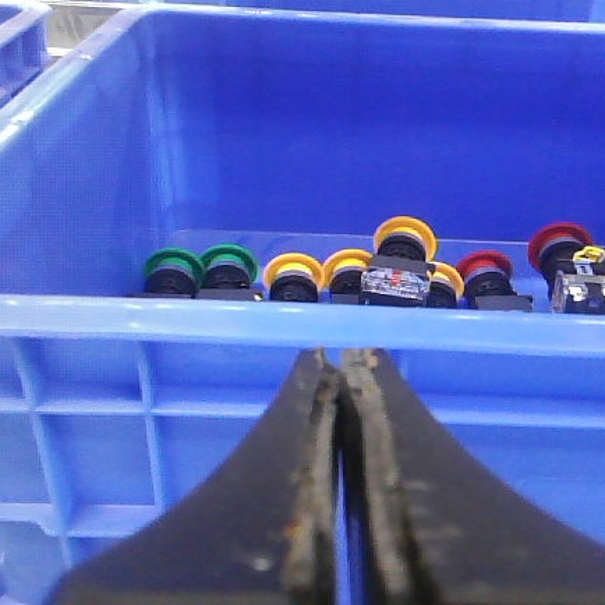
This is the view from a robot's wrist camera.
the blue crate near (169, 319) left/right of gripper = left
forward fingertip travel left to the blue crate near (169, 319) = 4.7 cm
